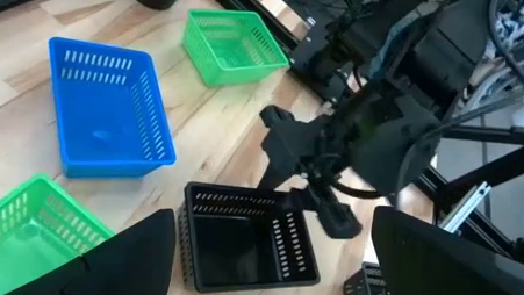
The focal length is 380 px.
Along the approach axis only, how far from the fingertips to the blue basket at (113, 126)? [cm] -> Around 34.1 centimeters to go.
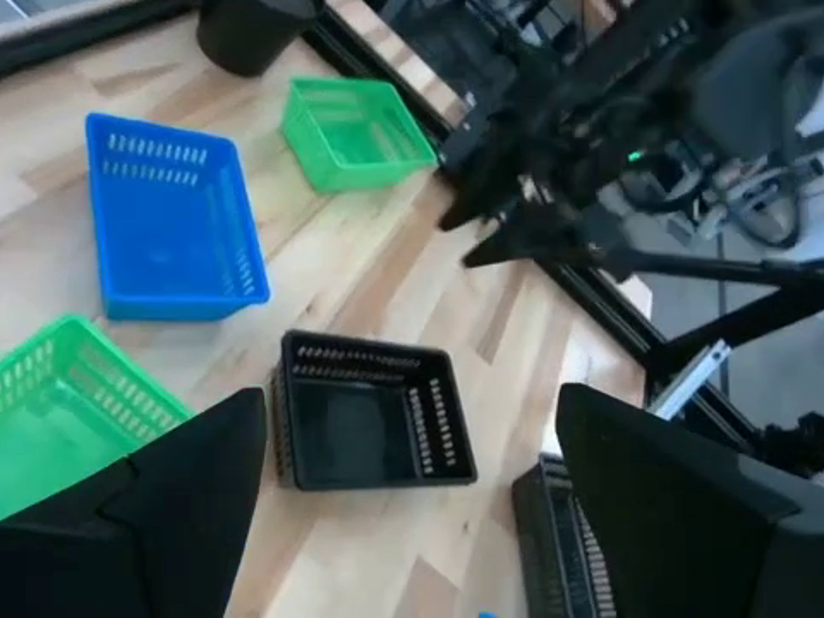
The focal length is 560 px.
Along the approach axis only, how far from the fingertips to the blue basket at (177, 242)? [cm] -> Around 35.1 centimeters to go.
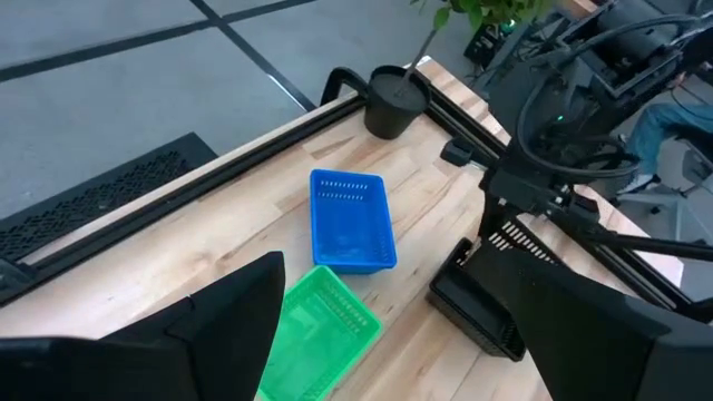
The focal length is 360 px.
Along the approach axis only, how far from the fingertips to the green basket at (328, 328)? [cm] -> Around 30.0 centimeters to go.
